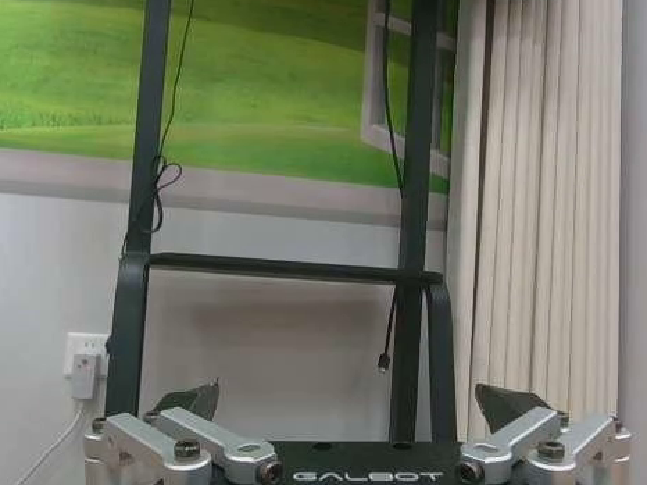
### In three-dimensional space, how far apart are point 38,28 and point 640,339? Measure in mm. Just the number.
1365

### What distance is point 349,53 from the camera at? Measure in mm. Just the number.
1206

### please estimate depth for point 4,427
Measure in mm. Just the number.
1003

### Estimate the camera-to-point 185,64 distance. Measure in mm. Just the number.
1122

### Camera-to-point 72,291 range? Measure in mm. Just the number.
1047

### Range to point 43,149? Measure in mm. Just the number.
1050

